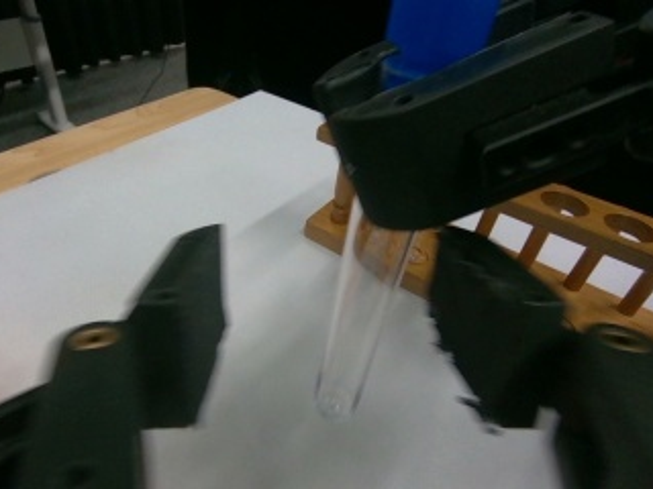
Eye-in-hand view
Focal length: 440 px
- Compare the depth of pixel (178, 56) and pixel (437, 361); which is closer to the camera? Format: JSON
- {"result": "pixel (437, 361)"}
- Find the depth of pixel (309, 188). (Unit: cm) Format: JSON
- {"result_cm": 36.7}
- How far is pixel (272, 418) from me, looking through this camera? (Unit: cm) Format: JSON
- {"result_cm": 21.1}
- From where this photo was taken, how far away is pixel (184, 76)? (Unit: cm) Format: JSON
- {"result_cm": 209.6}
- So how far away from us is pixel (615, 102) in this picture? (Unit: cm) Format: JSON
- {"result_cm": 6.7}
